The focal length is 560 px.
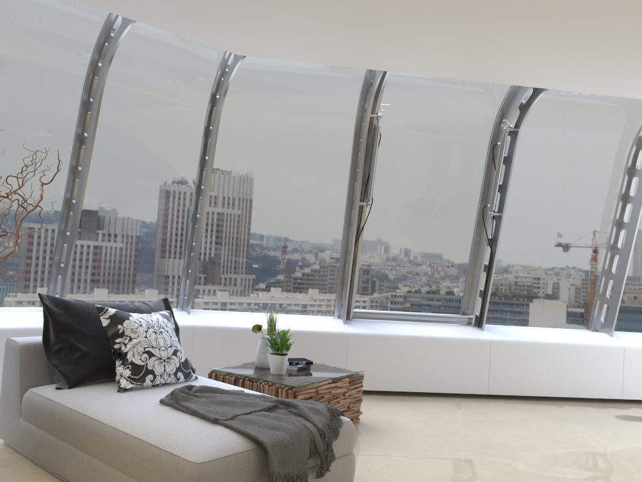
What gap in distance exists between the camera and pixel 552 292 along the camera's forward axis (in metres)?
6.42

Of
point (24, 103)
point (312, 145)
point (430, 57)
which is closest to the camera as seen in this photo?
point (430, 57)

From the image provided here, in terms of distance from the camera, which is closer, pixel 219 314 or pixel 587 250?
pixel 219 314

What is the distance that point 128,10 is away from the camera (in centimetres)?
370

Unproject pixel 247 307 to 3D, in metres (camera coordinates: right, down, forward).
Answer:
(-0.80, 0.72, 6.07)

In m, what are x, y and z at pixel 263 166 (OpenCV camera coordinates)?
(-0.60, -0.77, 5.71)

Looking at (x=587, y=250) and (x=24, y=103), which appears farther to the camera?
(x=587, y=250)

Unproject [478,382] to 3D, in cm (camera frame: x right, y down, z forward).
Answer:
(165, 149, 585)

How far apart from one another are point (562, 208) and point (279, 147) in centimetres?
320

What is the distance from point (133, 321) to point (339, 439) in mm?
1529

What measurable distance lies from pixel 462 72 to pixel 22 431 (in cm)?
402

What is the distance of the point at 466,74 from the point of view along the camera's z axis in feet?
14.7

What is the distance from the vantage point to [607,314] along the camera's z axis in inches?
251

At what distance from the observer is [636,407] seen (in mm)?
5933

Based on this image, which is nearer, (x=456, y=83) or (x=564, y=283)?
(x=456, y=83)

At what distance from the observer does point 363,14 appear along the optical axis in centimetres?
354

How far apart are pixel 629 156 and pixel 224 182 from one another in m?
4.41

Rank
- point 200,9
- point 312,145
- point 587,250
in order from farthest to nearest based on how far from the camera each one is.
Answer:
point 587,250 → point 312,145 → point 200,9

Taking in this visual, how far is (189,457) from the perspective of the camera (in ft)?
7.98

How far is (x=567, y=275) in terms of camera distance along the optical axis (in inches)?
252

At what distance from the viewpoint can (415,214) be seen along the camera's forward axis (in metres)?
6.02

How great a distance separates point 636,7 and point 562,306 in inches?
158

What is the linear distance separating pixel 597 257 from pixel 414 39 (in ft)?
12.8
